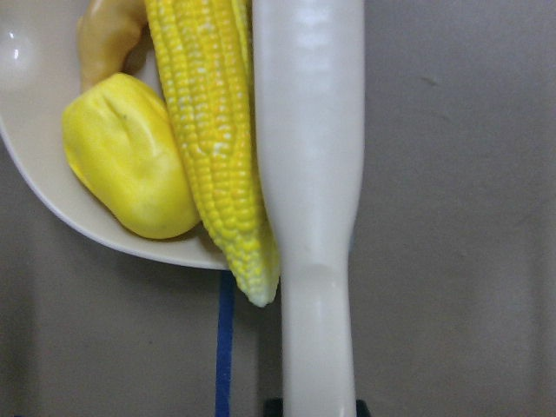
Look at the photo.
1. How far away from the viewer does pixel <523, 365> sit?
Pixel <523, 365> lies at roughly 21 centimetres from the camera.
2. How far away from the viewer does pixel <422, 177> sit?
Pixel <422, 177> lies at roughly 22 centimetres from the camera.
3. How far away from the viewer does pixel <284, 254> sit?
Pixel <284, 254> lies at roughly 14 centimetres from the camera.
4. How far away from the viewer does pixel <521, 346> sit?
Pixel <521, 346> lies at roughly 21 centimetres from the camera.
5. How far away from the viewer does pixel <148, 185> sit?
Pixel <148, 185> lies at roughly 19 centimetres from the camera.
